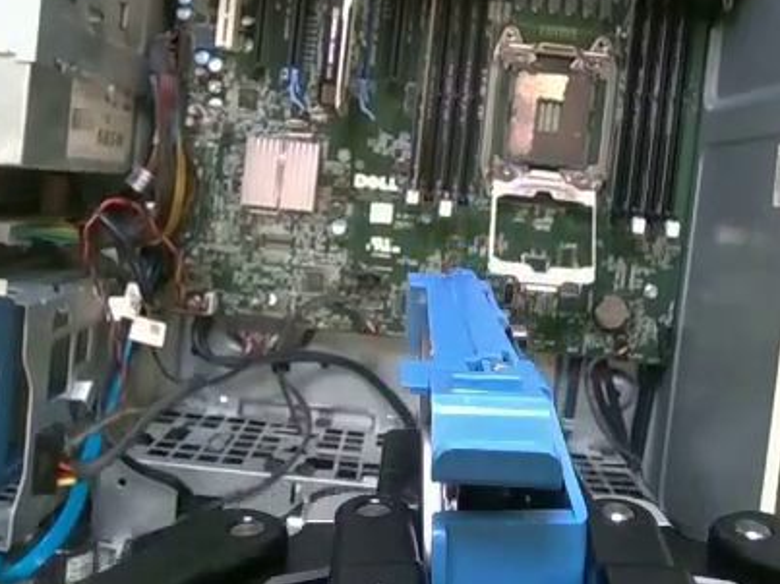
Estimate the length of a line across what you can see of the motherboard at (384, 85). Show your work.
Actual size ≈ 30.8 cm
Opposite edges: (192, 67), (695, 116)
Size in pixels = √((695 - 192)² + (116 - 67)²) = 505 px
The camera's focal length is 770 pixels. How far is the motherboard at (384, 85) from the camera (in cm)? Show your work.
Distance from the camera = focal length · actual size / size in pixels = 770 · 30.8 / 505 = 47.0 cm
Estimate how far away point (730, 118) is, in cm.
43.3
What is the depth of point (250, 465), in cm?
41.1
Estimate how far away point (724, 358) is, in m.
0.400
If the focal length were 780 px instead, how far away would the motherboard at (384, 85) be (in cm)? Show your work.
Distance from the camera = focal length · actual size / size in pixels = 780 · 30.8 / 505 = 47.6 cm
